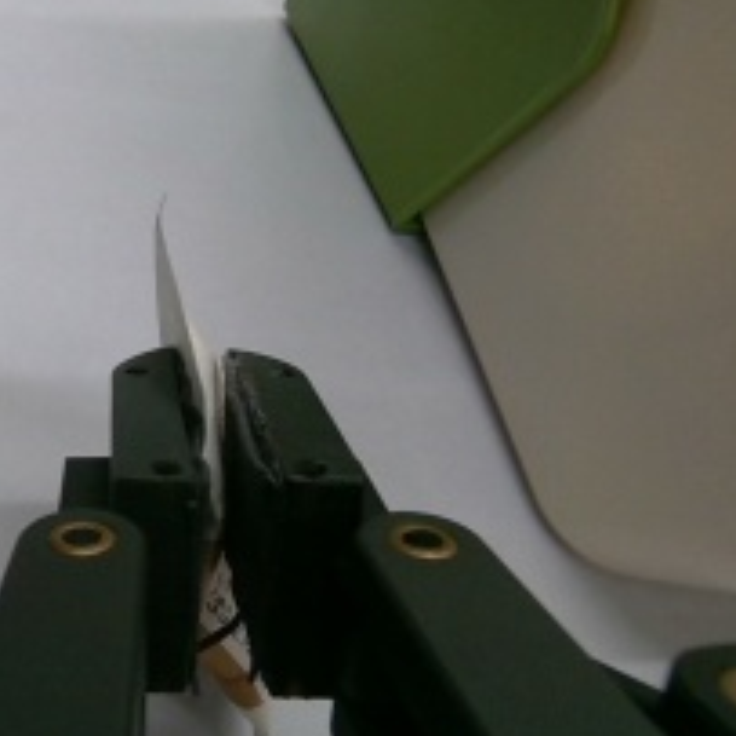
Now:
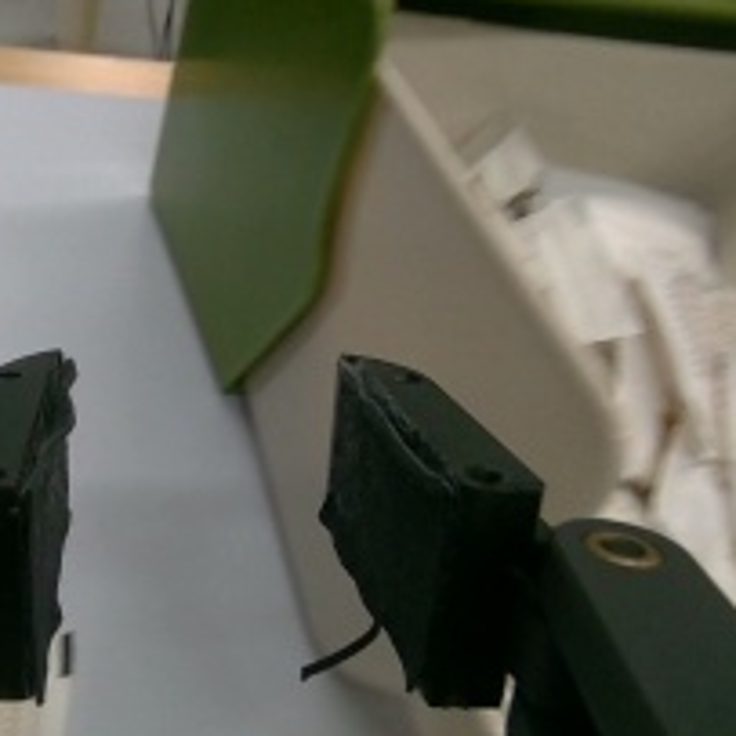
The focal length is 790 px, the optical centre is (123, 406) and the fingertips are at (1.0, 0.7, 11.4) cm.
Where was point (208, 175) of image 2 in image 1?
[373, 0]
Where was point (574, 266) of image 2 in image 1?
out of view
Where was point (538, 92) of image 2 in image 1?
out of view
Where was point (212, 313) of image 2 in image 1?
[370, 156]
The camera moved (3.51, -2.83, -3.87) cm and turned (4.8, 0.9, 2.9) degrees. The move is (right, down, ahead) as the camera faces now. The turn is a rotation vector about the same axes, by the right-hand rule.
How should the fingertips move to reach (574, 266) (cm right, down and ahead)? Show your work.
In image 1: out of view, so can't triangulate
Estimated depth ≈ 18.6 cm
Right of the camera = (x - centre x) · depth / focal length = (574 - 123) · 18.6 / 790 = 10.6 cm
Down from the camera = (y - centre y) · depth / focal length = (266 - 406) · 18.6 / 790 = -3.3 cm
Offset = (right, down, depth) - fingertips = (10.6, -3.3, 18.6) - (1.0, 0.7, 11.4) = (9.6, -4.0, 7.2) cm
Would the fingertips close on that exact spot? no
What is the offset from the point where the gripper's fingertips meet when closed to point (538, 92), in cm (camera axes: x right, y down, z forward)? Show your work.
In image 1: out of view, so can't triangulate
Estimated depth ≈ 20.1 cm
Right of the camera ≈ 10.7 cm
Down from the camera ≈ -8.1 cm
Offset = (right, down, depth) - fingertips = (10.7, -8.1, 20.1) - (1.0, 0.7, 11.4) = (9.7, -8.8, 8.7) cm
Would the fingertips close on that exact spot? no
